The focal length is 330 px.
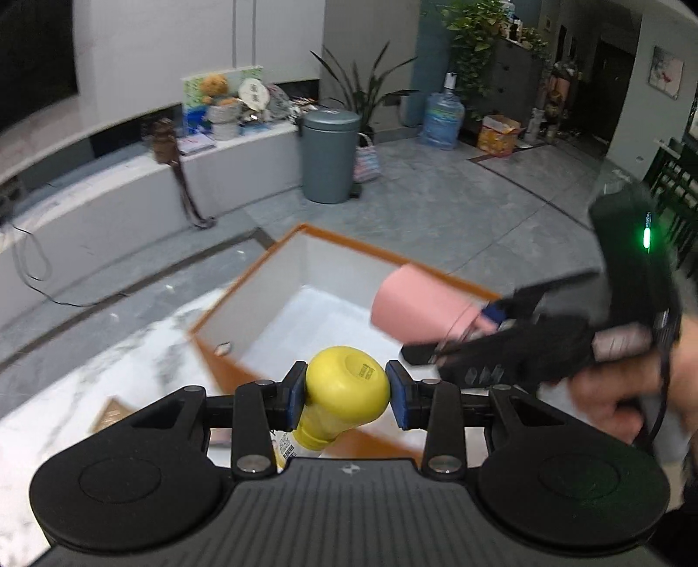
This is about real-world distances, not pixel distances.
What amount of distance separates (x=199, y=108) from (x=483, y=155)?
77.48 inches

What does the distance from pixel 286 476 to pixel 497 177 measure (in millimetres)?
2203

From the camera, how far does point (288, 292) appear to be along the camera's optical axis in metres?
0.439

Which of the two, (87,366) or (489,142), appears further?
(489,142)

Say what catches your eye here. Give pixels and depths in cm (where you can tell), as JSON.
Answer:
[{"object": "small green light", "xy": [646, 230]}, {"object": "yellow bottle", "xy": [344, 384], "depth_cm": 11.9}]

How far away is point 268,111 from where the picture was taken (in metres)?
1.289

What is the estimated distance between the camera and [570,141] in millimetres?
3255

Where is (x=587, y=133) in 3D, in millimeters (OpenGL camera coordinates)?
(3689, 2434, -3612)

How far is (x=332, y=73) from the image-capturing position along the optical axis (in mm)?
1351

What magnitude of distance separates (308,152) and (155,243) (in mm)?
727

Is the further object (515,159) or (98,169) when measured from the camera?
(515,159)

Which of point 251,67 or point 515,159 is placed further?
point 515,159

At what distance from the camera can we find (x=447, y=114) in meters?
1.925

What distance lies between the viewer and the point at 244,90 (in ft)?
3.845

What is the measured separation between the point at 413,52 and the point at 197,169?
1.534 metres

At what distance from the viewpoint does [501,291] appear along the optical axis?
44.26 inches

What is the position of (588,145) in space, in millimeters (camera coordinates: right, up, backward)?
(3460, 2097, -3435)

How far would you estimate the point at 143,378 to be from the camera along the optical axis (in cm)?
34.8
